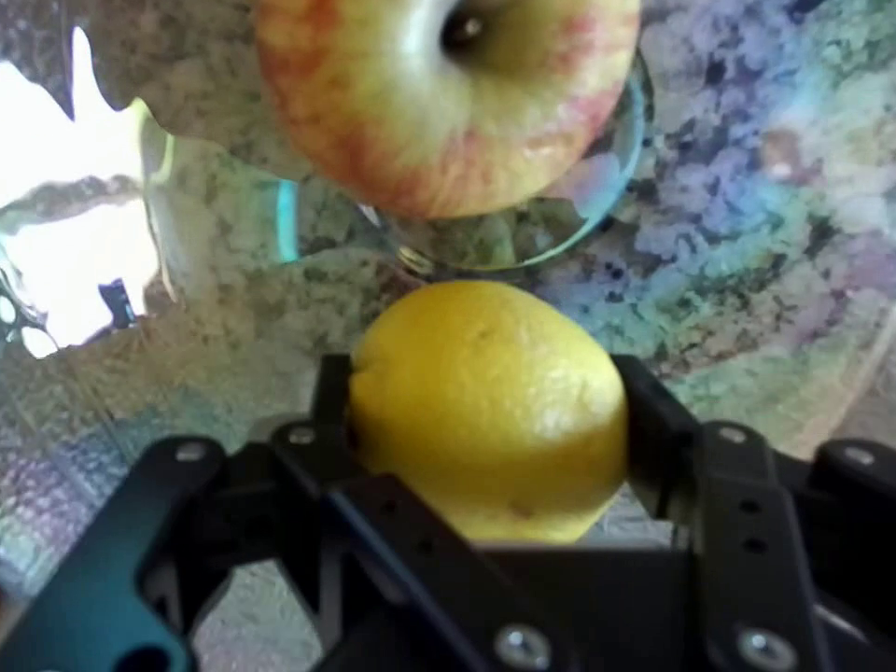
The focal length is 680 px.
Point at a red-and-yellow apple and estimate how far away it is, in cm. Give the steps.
Location: (426, 120)
Endpoints: (274, 110), (612, 110)
Apparent span = 612 - 274 = 338 px
True span ≈ 7.1 cm
Depth = focal length × true span / apparent span = 680 × 7.1 / 338 = 14.3 cm
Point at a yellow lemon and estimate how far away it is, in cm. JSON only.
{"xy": [485, 439], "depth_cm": 13.0}
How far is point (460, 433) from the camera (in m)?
0.131
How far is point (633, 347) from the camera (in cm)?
23.1
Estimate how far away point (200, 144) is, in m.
0.214
